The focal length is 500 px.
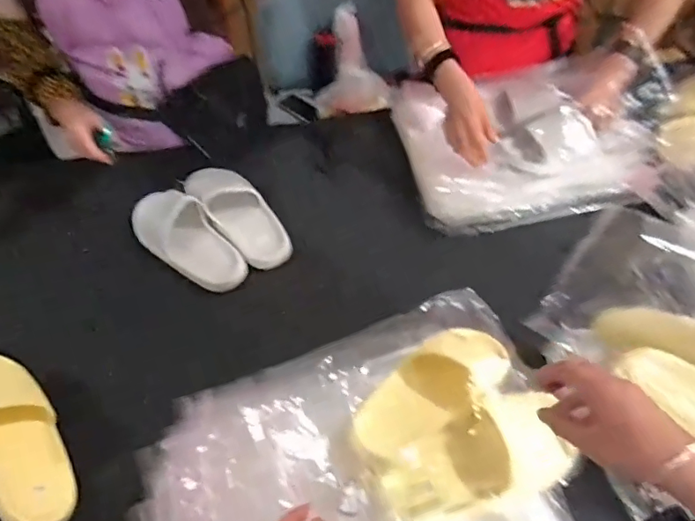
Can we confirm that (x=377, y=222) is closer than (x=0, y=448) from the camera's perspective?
No

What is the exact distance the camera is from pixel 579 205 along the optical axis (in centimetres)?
86.9

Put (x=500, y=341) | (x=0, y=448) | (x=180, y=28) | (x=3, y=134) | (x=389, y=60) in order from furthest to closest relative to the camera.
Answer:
(x=389, y=60) > (x=3, y=134) > (x=180, y=28) > (x=500, y=341) > (x=0, y=448)

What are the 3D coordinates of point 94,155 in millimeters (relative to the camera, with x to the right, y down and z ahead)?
(-441, -184, 831)

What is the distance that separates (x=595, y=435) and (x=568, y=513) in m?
0.228

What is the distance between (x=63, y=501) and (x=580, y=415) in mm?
582

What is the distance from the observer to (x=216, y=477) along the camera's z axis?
56.8 cm

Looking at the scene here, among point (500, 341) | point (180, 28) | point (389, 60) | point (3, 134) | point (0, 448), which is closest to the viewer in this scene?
point (0, 448)

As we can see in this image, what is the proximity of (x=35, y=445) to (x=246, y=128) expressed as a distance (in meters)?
0.670

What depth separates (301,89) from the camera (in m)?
1.558

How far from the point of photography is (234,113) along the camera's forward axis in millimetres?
978

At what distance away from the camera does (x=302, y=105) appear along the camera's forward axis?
4.983ft

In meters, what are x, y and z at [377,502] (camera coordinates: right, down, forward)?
(0.033, 0.275, 0.566)

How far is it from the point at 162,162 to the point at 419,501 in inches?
30.34

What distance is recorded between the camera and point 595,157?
2.906ft

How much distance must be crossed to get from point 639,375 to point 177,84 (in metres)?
0.834

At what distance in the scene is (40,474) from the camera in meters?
0.571

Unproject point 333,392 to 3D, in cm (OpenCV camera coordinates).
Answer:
(-1.9, 17.1, 64.1)

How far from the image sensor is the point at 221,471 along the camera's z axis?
0.570 m

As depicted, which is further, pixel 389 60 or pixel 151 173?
pixel 389 60

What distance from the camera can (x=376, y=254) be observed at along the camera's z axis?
1078 mm

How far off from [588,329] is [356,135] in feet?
1.898
